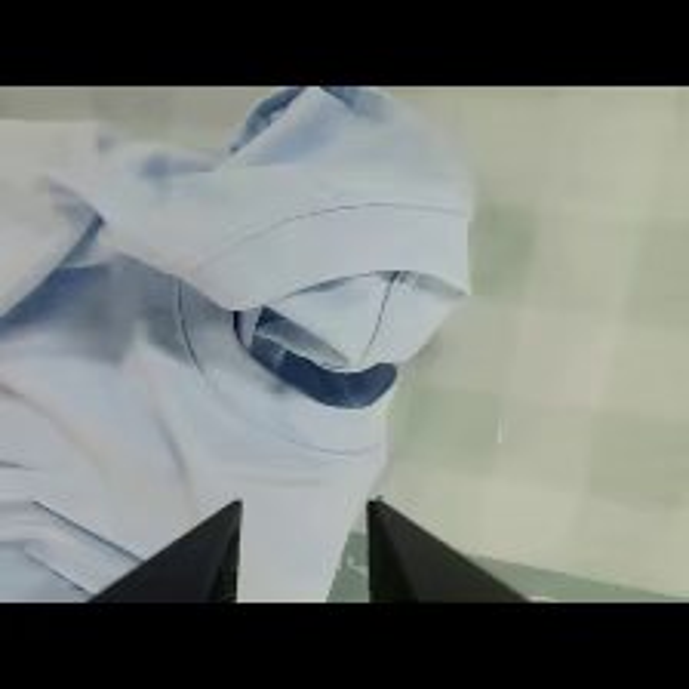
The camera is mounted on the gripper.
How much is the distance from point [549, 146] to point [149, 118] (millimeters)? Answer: 172 millimeters
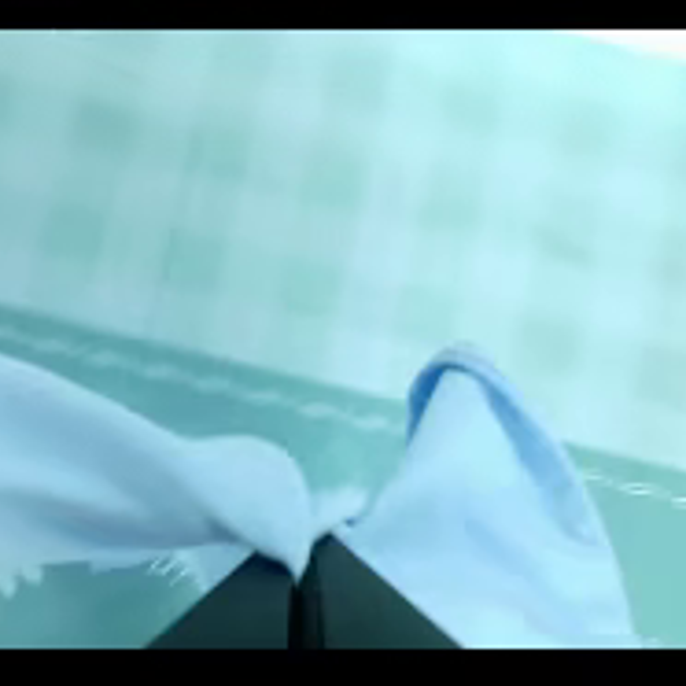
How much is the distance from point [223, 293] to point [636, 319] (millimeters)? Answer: 280 millimeters
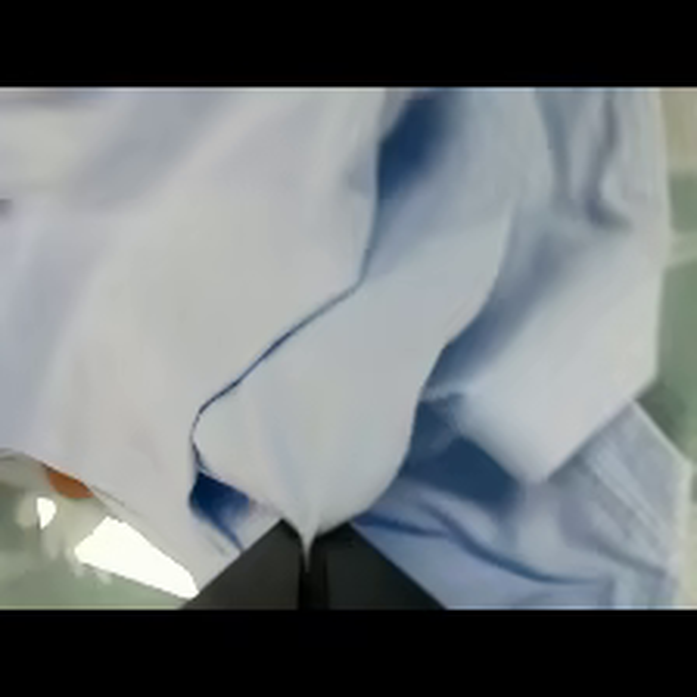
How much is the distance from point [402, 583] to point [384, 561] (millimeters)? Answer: 13 millimeters
